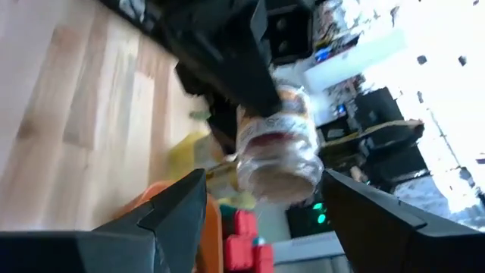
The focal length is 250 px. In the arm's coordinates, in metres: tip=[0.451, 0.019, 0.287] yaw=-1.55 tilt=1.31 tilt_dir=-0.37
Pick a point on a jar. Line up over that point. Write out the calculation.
Jar: pixel (276, 136)
Where the gripper would land: below the image
Error right in the image ~ 0.003 m
Error up in the image ~ 0.026 m
Image right, in the arm's axes = (cos(yaw), sin(yaw)) = (cos(-1.55), sin(-1.55)) = (0.021, -1.000)
Image up, in the arm's axes = (-sin(yaw), cos(yaw)) = (1.000, 0.021)
Move = error right * image right + error up * image up = 0.003 * (0.021, -1.000) + 0.026 * (1.000, 0.021) = (0.026, -0.002) m
New position = tip + move = (0.451, 0.019) + (0.026, -0.002) = (0.477, 0.017) m
Distance to move = sqrt(0.026**2 + (-0.002)**2) = 0.026 m
Lined up already (within 0.02 m)? 0.026 >= 0.02, so no
